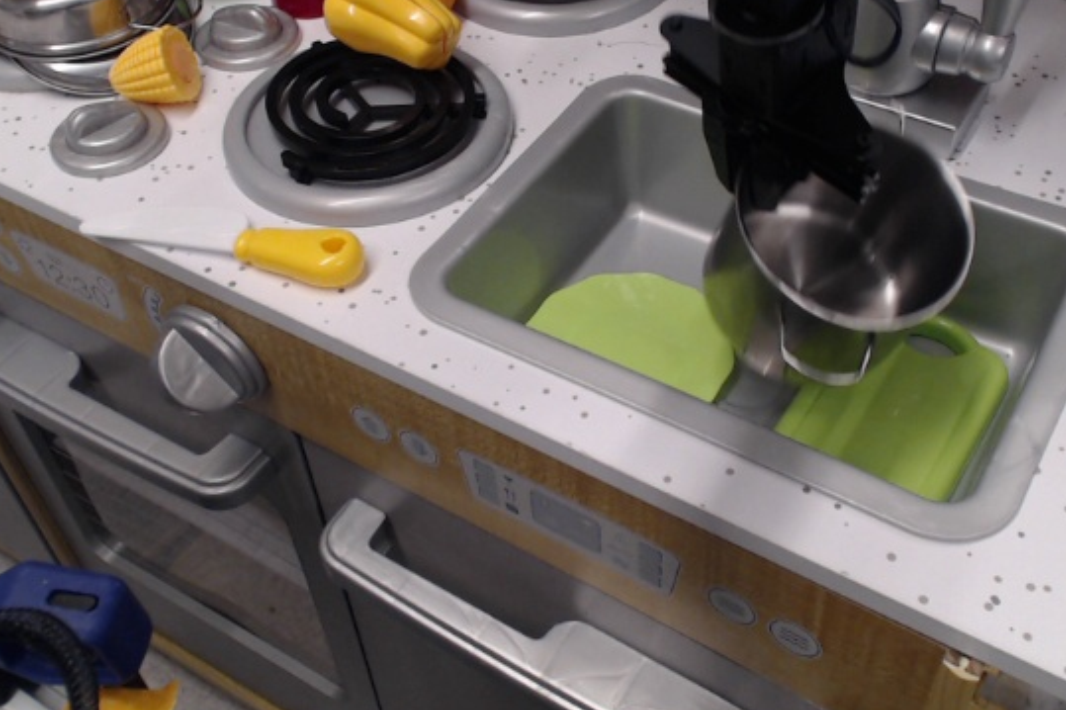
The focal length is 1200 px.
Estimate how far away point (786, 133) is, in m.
0.453
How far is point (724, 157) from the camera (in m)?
0.486
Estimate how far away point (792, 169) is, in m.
0.458
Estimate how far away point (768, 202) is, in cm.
48.9
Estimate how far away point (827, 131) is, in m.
0.434
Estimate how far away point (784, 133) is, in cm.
45.3
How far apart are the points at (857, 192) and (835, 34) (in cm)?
5.9
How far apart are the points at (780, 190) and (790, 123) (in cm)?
4.0
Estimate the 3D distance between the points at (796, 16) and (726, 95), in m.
0.067
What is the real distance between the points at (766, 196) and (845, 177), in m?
0.046
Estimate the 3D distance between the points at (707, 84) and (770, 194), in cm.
5.1
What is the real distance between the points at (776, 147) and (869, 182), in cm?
3.7
